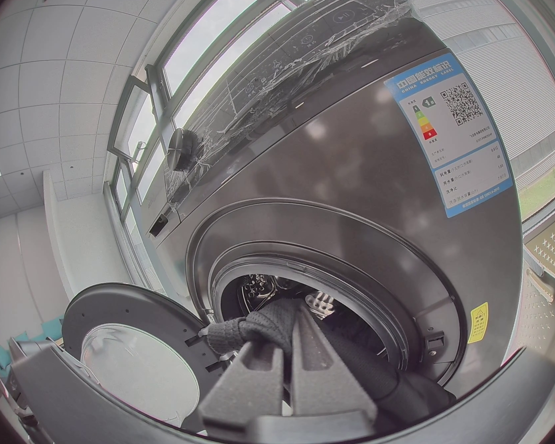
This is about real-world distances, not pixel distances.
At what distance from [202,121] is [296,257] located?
19.6cm

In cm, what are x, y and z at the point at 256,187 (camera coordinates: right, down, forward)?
(-2.1, -3.4, 17.0)

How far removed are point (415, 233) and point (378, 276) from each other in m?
0.053

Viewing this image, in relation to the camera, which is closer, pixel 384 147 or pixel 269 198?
pixel 384 147

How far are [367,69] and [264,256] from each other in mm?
203

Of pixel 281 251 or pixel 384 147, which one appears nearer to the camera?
pixel 384 147

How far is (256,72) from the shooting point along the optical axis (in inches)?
5.10

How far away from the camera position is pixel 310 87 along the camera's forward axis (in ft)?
0.367

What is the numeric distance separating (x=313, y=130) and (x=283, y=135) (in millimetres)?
28

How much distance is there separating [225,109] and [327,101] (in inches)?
4.23

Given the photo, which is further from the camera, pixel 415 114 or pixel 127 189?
pixel 127 189

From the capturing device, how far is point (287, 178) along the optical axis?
15.0 cm

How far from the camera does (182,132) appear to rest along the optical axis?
0.630 feet

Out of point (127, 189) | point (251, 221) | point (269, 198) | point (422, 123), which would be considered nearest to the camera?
point (422, 123)

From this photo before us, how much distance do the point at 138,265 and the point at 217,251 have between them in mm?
3827

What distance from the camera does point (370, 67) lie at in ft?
0.286

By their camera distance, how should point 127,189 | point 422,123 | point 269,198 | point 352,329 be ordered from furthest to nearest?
point 127,189 → point 352,329 → point 269,198 → point 422,123

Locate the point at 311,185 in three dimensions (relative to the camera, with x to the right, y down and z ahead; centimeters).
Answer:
(2.9, -3.1, 14.1)

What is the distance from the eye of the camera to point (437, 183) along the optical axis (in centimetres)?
9.2

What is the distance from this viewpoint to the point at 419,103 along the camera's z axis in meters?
0.081

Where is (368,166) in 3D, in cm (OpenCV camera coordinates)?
(6.7, -4.1, 11.4)

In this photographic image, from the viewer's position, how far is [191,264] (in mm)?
296

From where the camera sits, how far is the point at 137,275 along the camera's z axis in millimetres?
2798
